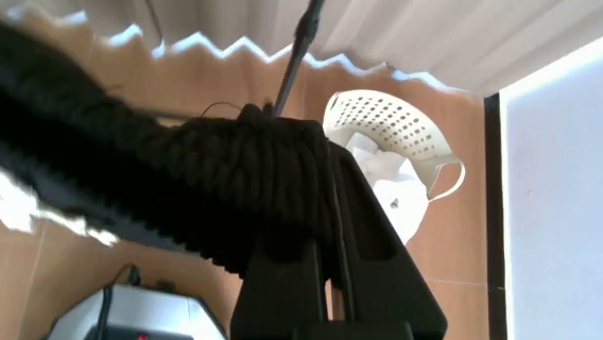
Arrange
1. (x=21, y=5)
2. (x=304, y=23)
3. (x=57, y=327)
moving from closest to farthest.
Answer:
(x=304, y=23)
(x=57, y=327)
(x=21, y=5)

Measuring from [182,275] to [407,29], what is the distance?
45.27 inches

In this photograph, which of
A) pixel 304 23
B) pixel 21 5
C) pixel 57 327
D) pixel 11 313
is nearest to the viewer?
pixel 304 23

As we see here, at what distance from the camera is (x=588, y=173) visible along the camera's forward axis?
110.6 cm

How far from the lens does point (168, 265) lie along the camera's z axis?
3.910 feet

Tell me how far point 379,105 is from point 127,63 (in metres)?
0.962

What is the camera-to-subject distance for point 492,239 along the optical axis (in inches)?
56.74

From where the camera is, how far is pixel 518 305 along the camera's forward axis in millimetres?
1288

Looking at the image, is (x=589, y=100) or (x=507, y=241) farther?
(x=507, y=241)

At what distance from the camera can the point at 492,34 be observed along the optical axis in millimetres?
1176

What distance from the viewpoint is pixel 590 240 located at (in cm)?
107.5

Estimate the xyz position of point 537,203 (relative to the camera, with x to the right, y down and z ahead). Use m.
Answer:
(0.856, 0.121, 1.270)

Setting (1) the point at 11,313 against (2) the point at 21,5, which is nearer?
(1) the point at 11,313

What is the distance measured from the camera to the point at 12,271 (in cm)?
109.0

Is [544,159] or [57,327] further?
[544,159]

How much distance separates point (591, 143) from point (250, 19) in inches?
47.68

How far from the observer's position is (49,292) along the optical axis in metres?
1.100

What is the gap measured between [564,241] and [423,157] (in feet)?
1.718

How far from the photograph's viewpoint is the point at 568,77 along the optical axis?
1220mm

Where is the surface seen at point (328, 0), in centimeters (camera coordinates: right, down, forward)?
(8.6, -53.6, 109.1)

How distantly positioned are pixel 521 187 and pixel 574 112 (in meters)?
0.319

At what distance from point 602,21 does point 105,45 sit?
65.90 inches

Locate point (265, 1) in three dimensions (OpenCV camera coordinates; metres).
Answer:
(-0.114, -0.544, 1.107)
